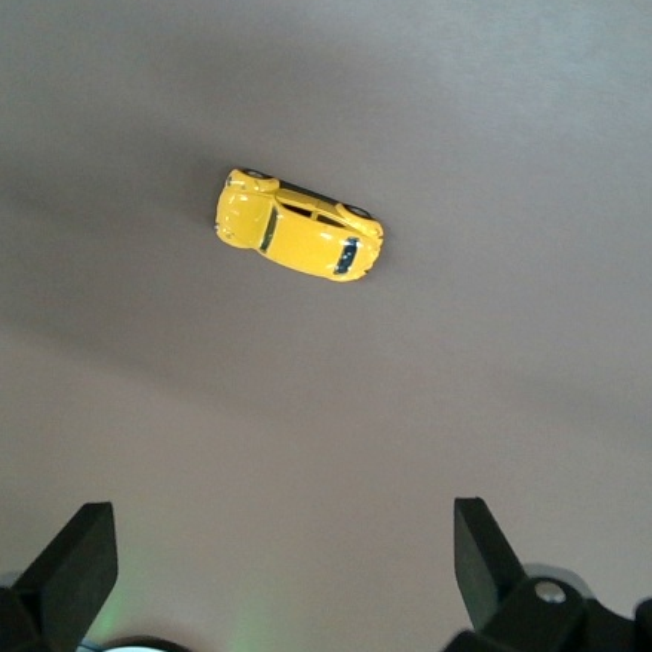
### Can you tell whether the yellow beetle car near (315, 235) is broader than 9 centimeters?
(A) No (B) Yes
(A) No

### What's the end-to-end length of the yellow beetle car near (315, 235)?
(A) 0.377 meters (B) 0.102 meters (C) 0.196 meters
(B) 0.102 meters

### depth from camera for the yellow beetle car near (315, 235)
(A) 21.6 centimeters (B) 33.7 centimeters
(B) 33.7 centimeters

